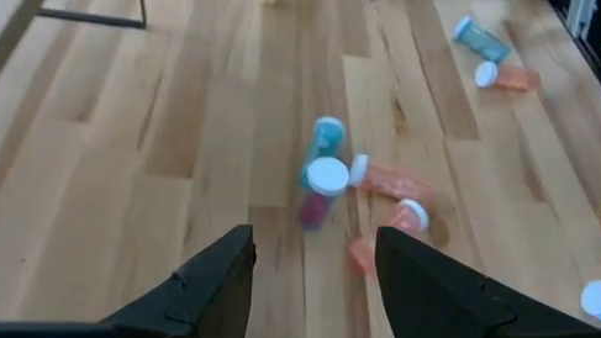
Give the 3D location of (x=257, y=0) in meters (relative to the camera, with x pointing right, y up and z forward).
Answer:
(-0.050, 0.193, 0.458)

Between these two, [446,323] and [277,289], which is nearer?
[446,323]

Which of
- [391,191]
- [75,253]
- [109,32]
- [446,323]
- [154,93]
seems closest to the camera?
[446,323]

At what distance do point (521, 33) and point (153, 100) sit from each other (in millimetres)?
457

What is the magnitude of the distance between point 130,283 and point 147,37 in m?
0.248

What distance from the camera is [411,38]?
46.8 centimetres

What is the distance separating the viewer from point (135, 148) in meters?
0.318

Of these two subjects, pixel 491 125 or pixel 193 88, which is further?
pixel 491 125

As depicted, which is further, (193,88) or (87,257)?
(193,88)

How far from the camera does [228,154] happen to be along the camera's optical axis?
33.0cm

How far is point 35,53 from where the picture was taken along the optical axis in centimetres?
35.5

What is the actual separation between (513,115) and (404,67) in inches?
4.86

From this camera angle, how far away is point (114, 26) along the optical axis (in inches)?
15.46

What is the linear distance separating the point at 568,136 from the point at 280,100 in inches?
11.74

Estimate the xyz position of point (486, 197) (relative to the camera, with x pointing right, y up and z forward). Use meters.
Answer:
(0.162, -0.026, 0.353)

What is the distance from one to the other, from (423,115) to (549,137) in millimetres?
134

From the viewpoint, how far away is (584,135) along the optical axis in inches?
16.69

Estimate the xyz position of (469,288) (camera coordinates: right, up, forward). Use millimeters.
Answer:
(30, -21, 72)

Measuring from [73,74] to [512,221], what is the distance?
404mm

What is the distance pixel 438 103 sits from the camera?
41.3cm

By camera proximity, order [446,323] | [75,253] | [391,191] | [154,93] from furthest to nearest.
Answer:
[154,93] > [391,191] > [75,253] > [446,323]

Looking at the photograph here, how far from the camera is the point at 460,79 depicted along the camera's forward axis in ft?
1.447

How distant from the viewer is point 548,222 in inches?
13.79
